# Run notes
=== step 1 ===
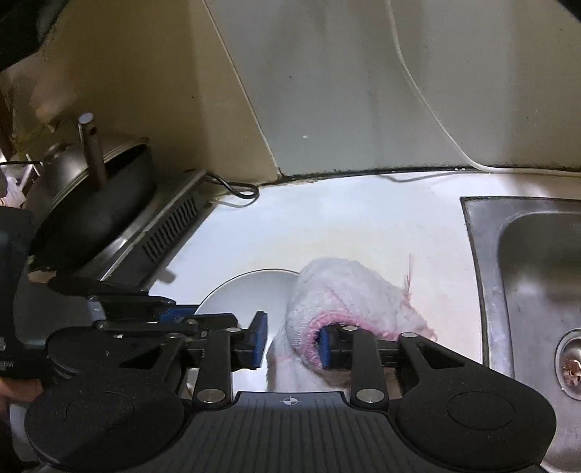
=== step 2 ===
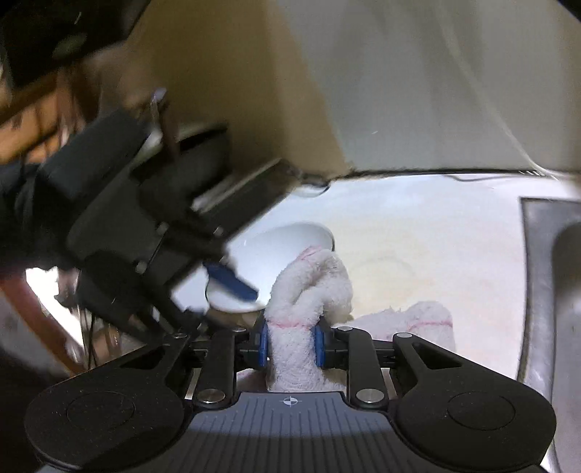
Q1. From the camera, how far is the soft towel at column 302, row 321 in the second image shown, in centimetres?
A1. 11.4

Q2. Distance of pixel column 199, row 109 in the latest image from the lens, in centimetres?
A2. 60.7

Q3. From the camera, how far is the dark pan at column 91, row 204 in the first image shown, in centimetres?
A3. 30.3

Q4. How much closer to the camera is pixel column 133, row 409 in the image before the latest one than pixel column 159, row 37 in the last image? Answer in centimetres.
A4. 44.7

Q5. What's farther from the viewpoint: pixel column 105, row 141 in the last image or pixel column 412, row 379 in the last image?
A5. pixel column 105, row 141 in the last image

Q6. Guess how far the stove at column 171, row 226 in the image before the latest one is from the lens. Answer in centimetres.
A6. 44.0

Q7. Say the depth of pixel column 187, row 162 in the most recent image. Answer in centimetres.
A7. 37.6

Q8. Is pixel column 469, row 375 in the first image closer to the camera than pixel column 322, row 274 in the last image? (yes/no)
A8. yes

